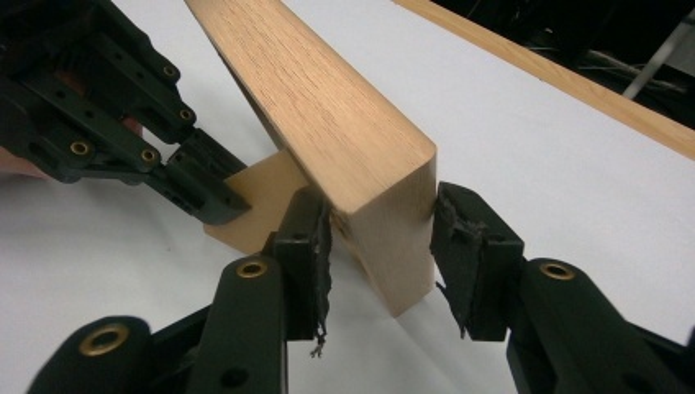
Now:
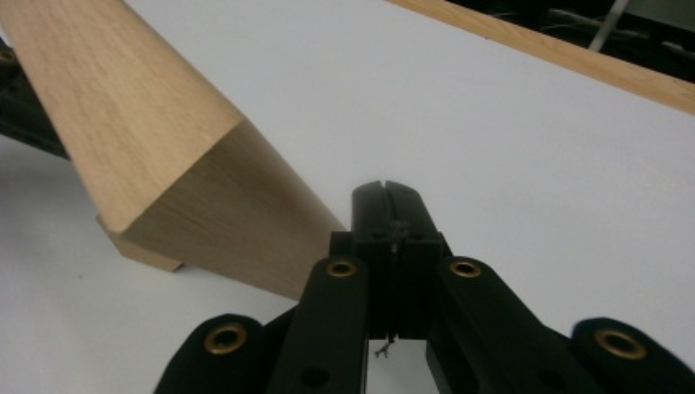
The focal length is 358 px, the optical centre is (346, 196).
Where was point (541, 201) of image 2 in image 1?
[584, 242]
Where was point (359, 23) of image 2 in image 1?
[422, 49]
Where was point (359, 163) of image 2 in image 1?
hidden
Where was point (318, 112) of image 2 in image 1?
hidden
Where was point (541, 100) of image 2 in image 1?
[590, 147]
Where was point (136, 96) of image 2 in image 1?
moved
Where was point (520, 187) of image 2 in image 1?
[565, 227]
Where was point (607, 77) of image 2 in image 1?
[651, 133]
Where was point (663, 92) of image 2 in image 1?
out of view
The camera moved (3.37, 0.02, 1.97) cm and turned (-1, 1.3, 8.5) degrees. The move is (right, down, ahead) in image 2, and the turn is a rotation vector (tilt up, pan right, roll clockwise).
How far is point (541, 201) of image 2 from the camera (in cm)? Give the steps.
In image 1: (584, 242)
Lens distortion: small
Without the rotation = (584, 242) rotated by (1, -1.3, -8.5) degrees = (576, 201)
Shift in x = 576 - 541 = 35 px
Pixels from centre = 576 - 346 = 230 px
Depth = (focal length * move right - pixels from centre * move ahead) / shift = (358 * 3.37 - 230 * 1.97) / 35 = (1206.46 - 453.1) / 35 = 753.36 / 35 = 21.5 cm
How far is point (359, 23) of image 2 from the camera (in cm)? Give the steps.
In image 1: (422, 49)
Lens distortion: small
Without the rotation = (422, 49) rotated by (1, -1.3, -8.5) degrees = (391, 33)
Shift in x = 391 - 359 = 32 px
Pixels from centre = 391 - 346 = 45 px
Depth = (focal length * move right - pixels from centre * move ahead) / shift = (358 * 3.37 - 45 * 1.97) / 32 = (1206.46 - 88.65) / 32 = 1117.81 / 32 = 34.9 cm
